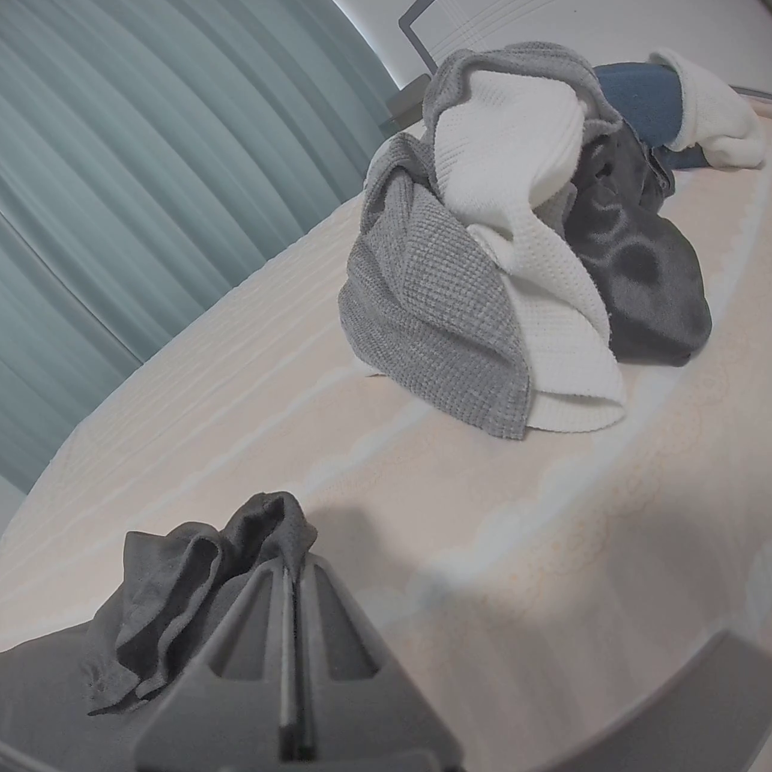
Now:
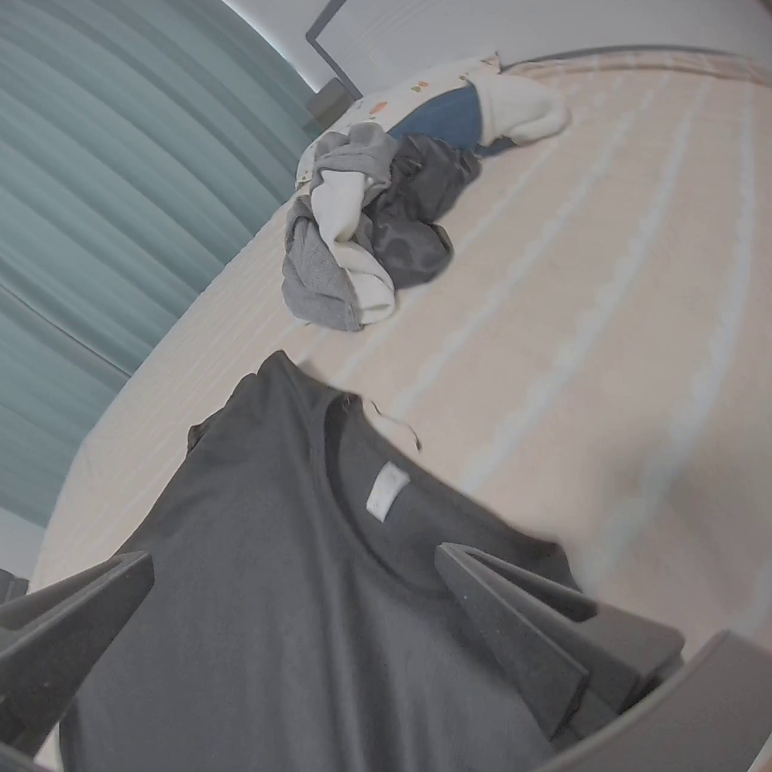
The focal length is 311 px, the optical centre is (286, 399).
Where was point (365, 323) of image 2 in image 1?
[536, 427]
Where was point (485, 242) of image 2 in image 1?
[756, 311]
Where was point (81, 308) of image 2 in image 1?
[104, 281]
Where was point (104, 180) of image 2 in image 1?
[152, 146]
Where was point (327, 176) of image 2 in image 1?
[482, 83]
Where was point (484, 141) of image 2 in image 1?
[677, 144]
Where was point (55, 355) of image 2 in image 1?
[68, 326]
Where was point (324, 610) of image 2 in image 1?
out of view
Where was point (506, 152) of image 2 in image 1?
[701, 171]
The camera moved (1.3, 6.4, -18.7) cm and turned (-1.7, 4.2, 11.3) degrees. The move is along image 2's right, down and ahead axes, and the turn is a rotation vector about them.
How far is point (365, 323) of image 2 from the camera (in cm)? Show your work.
Same point in image 1: (536, 427)
Lens distortion: too large to triangulate
Depth by eye ≈ 29.6 cm
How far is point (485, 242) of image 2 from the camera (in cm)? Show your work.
Same point in image 1: (756, 311)
Lens distortion: too large to triangulate
Depth by eye ≈ 24.0 cm
